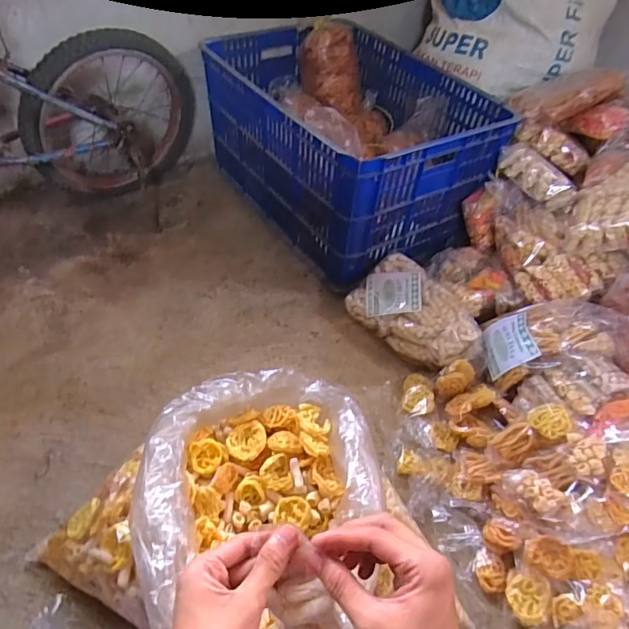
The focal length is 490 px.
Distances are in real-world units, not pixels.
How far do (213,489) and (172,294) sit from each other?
1.513ft

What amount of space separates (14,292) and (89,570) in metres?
0.591

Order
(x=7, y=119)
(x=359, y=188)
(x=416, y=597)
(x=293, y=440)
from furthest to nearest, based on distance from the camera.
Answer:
(x=7, y=119) → (x=359, y=188) → (x=293, y=440) → (x=416, y=597)

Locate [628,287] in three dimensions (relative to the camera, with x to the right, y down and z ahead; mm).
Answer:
(493, -42, 763)

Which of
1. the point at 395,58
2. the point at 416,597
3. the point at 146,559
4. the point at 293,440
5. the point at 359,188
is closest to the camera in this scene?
the point at 416,597

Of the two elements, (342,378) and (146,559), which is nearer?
(146,559)

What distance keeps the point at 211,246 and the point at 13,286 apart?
15.40 inches

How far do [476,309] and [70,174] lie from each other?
2.898 ft

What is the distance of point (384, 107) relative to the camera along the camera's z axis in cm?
119.5

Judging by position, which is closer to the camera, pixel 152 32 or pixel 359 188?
pixel 359 188

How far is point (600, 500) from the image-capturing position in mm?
667

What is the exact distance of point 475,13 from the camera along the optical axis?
1.057 meters

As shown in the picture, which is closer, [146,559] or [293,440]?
[146,559]

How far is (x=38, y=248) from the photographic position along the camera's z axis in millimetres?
1019

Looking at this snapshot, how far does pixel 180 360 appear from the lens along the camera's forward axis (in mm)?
860

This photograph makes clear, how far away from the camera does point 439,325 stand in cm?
85.4

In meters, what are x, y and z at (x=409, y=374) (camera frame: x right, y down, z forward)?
(0.170, 0.107, 0.872)

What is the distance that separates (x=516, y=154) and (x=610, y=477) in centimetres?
57.5

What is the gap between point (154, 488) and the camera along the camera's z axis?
545mm

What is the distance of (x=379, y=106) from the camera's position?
1201mm

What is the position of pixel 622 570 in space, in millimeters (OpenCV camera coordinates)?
(408, 340, 645)

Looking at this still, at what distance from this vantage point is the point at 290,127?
87.4cm

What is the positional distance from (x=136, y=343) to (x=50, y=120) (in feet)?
1.642
